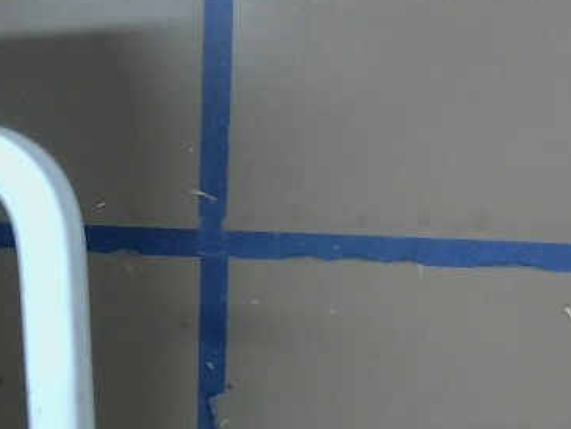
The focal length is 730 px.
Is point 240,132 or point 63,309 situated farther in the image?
point 240,132

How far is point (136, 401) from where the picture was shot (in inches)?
10.22

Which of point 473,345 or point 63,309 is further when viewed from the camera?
point 473,345

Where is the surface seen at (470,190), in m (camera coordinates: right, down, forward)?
(0.062, -0.008, 0.249)

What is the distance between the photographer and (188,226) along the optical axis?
0.831 ft

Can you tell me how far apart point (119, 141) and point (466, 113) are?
0.118m

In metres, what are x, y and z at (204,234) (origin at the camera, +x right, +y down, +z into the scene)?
(-0.029, 0.007, 0.253)

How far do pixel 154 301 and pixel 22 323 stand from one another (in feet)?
0.162

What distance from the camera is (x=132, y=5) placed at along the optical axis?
9.73 inches

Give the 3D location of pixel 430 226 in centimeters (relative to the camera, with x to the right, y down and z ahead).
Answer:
(4.9, 0.4, 25.1)

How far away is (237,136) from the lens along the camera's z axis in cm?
25.0

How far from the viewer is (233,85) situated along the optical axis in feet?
0.815

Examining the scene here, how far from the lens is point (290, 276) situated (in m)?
0.254

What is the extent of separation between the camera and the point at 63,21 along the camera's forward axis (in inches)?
9.78

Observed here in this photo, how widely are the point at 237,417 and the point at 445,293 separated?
0.281ft

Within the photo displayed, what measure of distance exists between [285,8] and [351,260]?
8.8 centimetres

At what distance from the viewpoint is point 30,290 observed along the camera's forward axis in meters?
0.121

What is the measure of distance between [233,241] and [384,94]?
7.1cm

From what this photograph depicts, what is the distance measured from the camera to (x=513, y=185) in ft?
0.815

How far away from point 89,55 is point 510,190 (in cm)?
15.0
